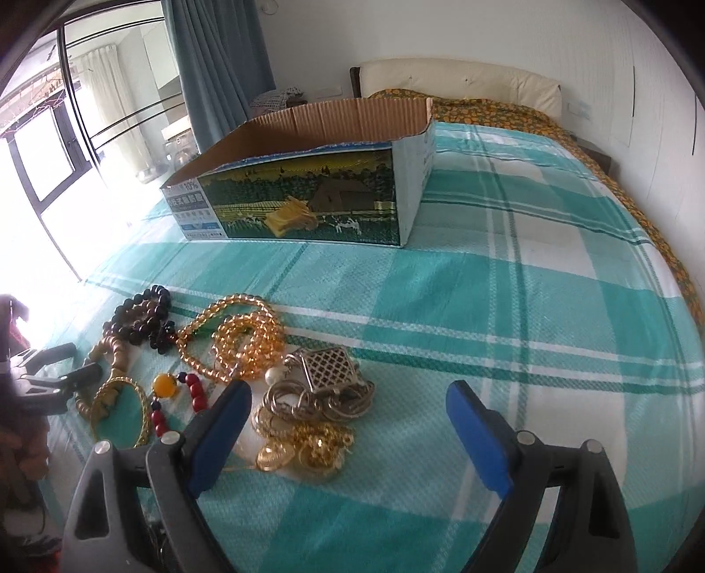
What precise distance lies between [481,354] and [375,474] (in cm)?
8.4

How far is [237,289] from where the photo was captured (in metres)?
0.208

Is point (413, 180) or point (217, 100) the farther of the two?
point (217, 100)

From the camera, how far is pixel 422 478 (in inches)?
3.94

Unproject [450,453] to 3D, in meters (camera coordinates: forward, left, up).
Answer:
(0.105, -0.048, -0.069)

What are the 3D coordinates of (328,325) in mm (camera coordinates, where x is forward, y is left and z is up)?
(167, 11, -12)

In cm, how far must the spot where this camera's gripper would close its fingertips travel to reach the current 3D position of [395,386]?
2.5

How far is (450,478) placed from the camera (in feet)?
0.319

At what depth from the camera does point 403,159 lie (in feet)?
0.506

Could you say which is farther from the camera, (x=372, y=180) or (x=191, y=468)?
(x=372, y=180)

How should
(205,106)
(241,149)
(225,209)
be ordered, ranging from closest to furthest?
(225,209) → (241,149) → (205,106)

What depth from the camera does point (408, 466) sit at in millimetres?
105

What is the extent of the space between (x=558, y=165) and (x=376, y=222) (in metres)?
0.362

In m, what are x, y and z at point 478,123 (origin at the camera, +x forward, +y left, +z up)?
(1.325, -0.863, 1.193)

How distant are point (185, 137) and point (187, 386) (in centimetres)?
270.2

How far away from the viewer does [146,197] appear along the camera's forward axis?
213.6 centimetres

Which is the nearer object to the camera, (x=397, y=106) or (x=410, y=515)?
(x=410, y=515)

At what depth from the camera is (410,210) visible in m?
0.189

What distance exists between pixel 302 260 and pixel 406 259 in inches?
3.27

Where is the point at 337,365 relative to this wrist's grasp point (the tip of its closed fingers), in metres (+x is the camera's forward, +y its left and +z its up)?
(0.004, 0.006, 0.006)

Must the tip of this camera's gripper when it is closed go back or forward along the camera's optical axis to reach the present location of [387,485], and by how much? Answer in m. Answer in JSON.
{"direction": "back", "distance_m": 0.028}

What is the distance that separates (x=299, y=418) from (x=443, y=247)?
160 millimetres

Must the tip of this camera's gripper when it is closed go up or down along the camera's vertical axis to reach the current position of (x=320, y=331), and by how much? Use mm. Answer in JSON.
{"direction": "up", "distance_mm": 20}

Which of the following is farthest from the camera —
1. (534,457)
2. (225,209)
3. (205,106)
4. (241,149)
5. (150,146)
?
(150,146)

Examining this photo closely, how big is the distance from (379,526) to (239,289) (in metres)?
0.191

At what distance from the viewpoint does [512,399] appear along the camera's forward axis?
0.114m

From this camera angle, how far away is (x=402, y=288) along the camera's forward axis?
0.177 m
